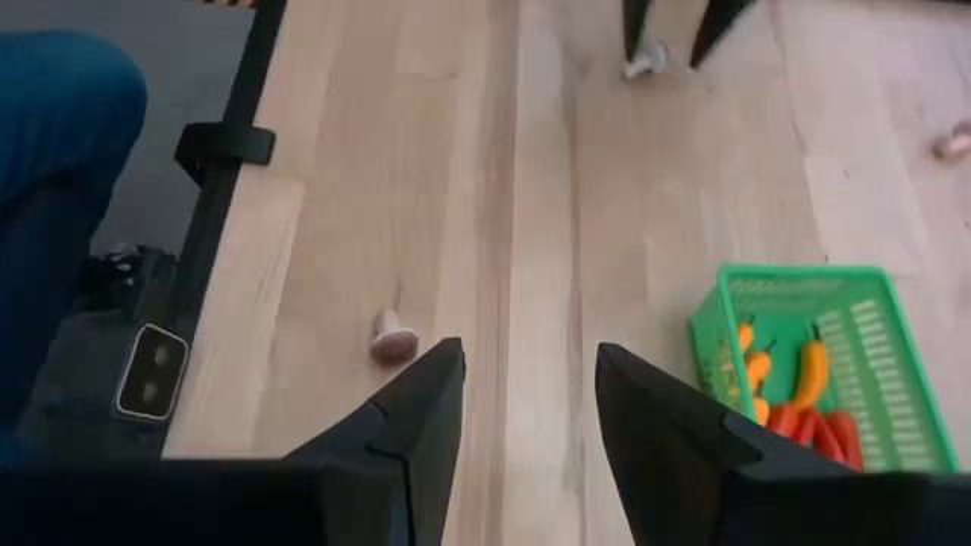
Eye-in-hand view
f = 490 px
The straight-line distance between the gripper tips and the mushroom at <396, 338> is 0.18 m.
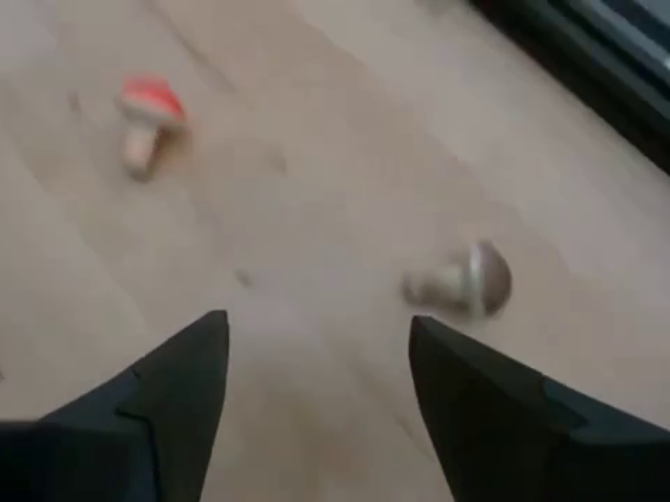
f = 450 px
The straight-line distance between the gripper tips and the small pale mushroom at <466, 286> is 0.09 m.
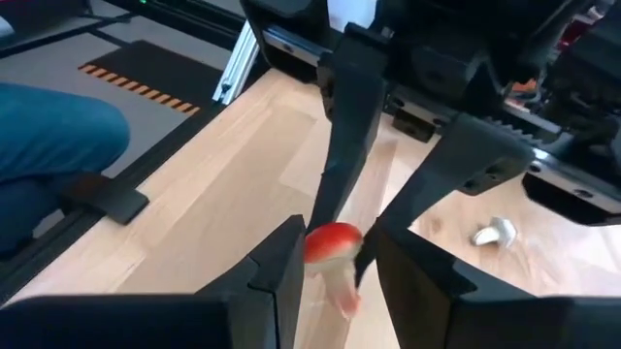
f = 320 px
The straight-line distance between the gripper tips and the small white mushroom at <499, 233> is 0.23 m.
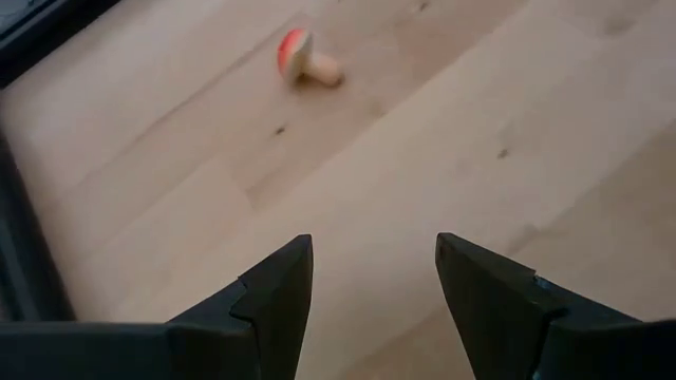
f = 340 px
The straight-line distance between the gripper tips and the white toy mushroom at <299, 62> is 0.12 m.
